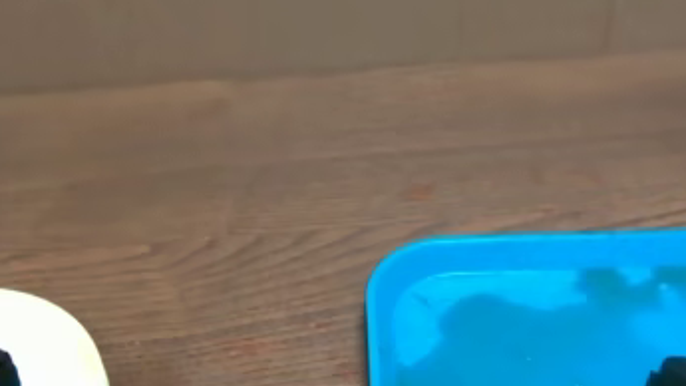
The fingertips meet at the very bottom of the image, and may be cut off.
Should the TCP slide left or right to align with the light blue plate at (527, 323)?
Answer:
Right.
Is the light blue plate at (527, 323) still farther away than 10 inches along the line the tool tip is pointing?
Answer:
No.
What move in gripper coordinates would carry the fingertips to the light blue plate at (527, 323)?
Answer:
3.8 inches right, then 5.7 inches down, then 7.2 inches forward.
